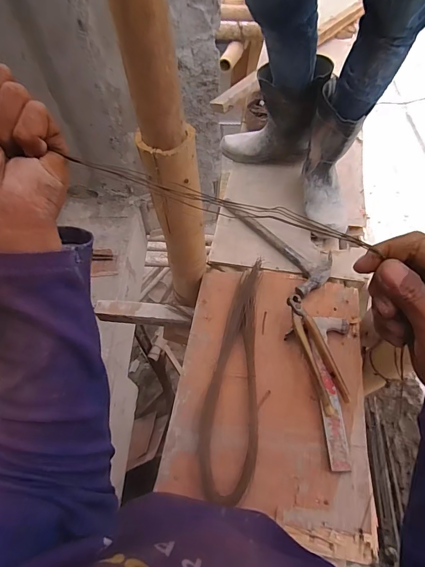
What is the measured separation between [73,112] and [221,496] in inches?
59.15

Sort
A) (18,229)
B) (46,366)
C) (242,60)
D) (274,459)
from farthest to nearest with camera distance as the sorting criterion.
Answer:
(242,60), (274,459), (46,366), (18,229)

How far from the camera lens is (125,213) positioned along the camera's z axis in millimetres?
1889

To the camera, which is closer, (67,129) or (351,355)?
(351,355)

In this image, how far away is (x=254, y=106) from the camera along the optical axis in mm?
1050

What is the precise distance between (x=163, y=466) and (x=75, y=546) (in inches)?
14.15

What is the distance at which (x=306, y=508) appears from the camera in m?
0.56

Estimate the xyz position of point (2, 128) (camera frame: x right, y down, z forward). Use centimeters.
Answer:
(-13.6, -10.0, 23.7)

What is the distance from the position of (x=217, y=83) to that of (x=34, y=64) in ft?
2.28

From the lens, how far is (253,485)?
57.5 centimetres

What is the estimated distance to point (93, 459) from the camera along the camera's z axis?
1.045 ft

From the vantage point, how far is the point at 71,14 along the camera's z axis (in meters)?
1.22

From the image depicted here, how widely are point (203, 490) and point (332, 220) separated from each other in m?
0.60

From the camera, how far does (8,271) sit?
0.776 ft

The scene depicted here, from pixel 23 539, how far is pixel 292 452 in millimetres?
456

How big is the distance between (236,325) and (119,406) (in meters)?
1.25

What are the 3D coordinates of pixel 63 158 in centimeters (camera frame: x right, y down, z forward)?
(-10.5, -8.8, 25.8)

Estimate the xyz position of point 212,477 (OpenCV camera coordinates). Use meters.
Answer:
(0.000, 0.308, 0.580)

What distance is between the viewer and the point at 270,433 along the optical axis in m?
0.61

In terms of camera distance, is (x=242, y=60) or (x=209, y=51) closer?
(x=209, y=51)

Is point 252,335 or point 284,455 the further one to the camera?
point 252,335

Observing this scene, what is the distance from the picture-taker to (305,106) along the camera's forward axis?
2.541 feet

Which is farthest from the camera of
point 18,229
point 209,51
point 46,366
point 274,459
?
point 209,51
